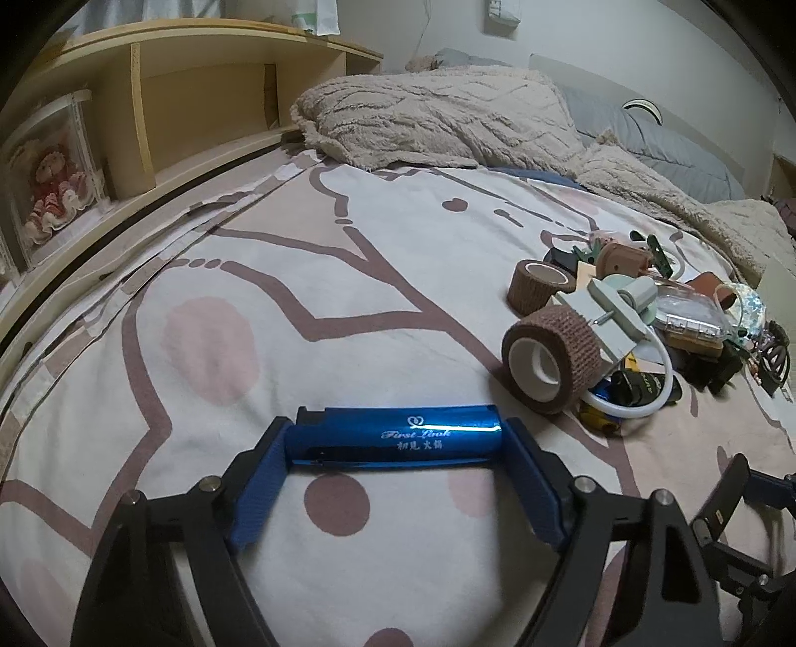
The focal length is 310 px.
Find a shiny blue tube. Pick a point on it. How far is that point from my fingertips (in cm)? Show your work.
Where the fingertips would meet: pixel (394, 421), depth ≈ 13.1 cm
Shiny blue tube: pixel (429, 436), depth ≈ 10.3 cm
Forward = object depth - fingertip depth = 10.3 - 13.1 = -2.8 cm
Right of the fingertips ≈ 1.2 cm
Down from the fingertips ≈ -0.2 cm
Total distance = √(forward² + right² + down²) = √((-2.8)² + 1.2² + (-0.2)²) = 3.1 cm
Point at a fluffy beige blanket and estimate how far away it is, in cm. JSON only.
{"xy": [454, 115], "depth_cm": 41.0}
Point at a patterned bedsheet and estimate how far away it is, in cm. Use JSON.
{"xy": [344, 286], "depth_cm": 16.3}
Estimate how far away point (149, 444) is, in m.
0.09
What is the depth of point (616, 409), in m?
0.12
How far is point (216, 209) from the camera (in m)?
0.21
